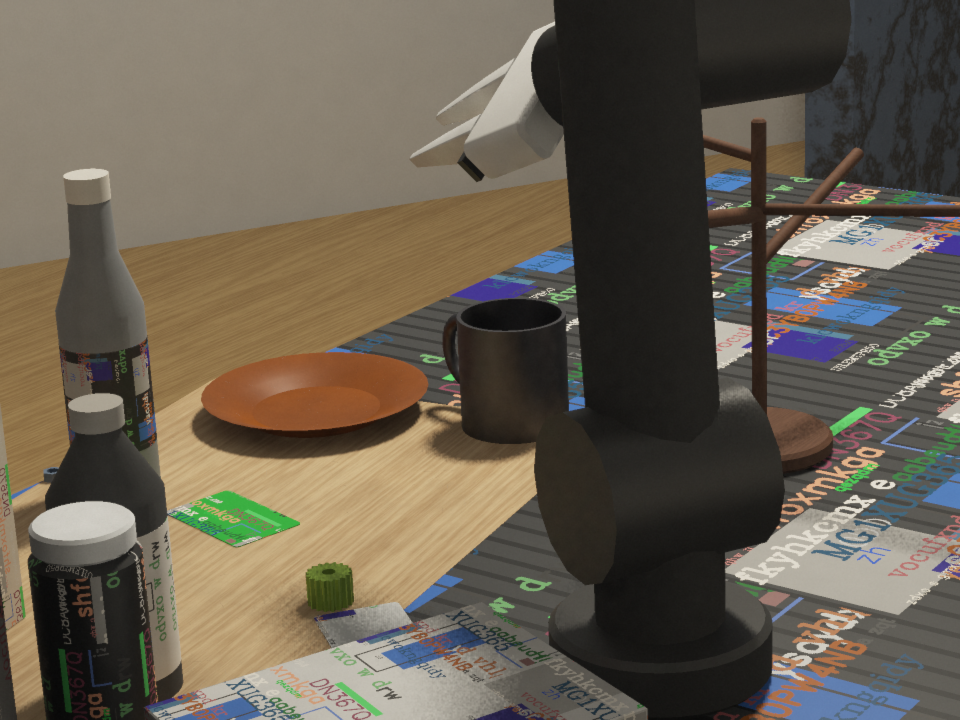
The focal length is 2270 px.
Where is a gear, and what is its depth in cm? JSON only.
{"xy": [329, 587], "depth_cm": 138.8}
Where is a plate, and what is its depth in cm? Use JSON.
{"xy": [314, 393], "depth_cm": 175.4}
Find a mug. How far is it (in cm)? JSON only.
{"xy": [508, 367], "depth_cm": 162.6}
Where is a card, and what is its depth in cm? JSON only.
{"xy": [232, 518], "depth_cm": 153.6}
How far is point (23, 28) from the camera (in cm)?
447.5
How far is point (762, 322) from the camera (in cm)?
157.9
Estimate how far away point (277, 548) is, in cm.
148.7
